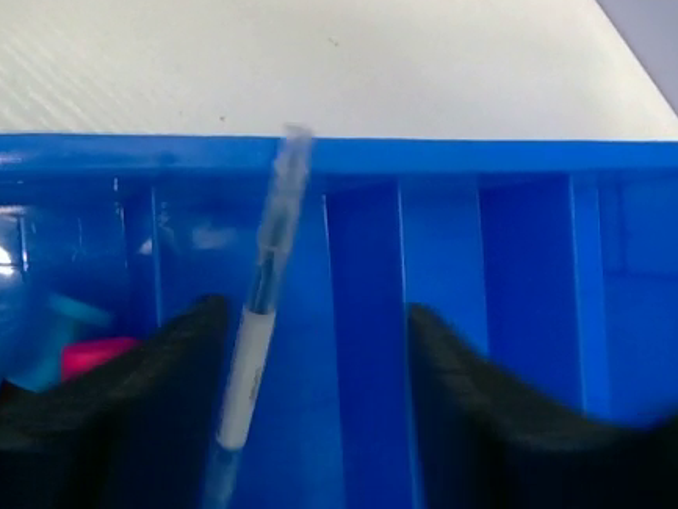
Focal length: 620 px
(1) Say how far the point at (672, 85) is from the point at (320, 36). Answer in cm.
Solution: 22.4
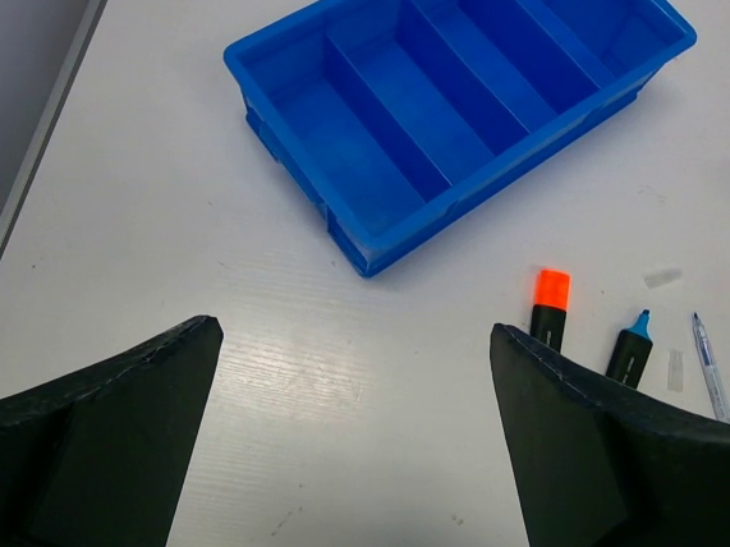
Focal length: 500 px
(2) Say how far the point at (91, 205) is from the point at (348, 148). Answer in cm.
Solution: 22.3
